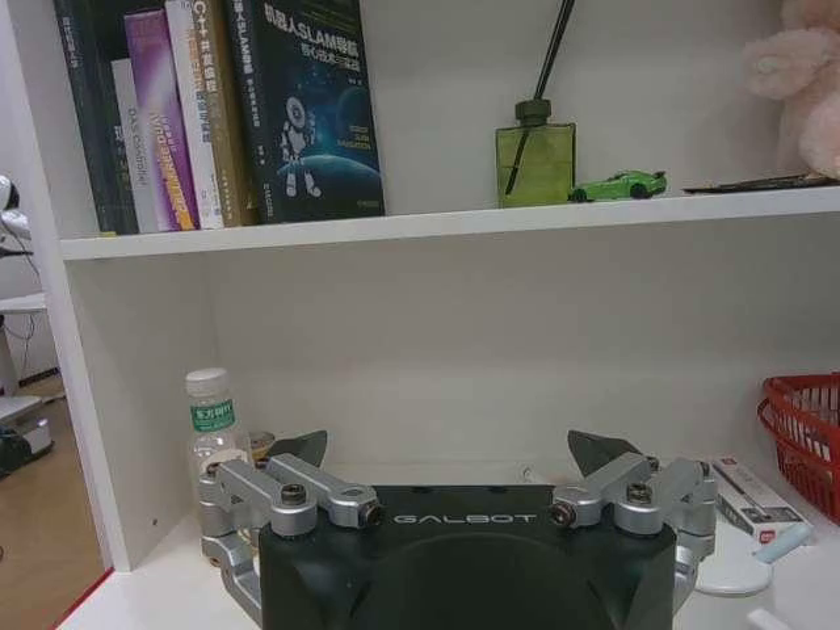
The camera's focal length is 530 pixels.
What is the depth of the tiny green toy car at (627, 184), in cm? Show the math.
True size ≈ 7.4 cm
Edges: (574, 189), (667, 182)
Apparent size = sqrt((667 - 574)^2 + (189 - 182)^2) = 93 px
Distance = focal length * true size / apparent size = 530 * 7.4 / 93 = 42.2 cm
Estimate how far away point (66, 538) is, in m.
1.898
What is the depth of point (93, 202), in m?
0.515
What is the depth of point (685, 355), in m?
0.680
